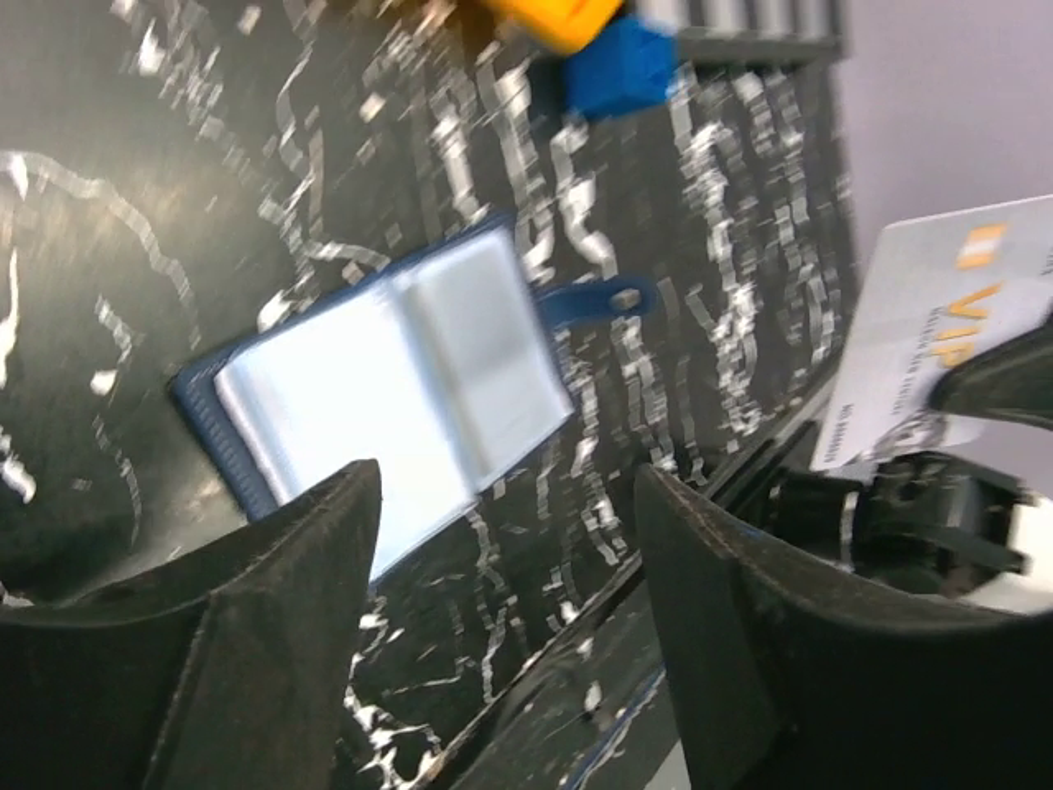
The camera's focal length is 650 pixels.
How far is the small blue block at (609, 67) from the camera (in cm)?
31.3
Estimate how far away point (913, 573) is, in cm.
39.5
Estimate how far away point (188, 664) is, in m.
0.06
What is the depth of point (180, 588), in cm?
7.5
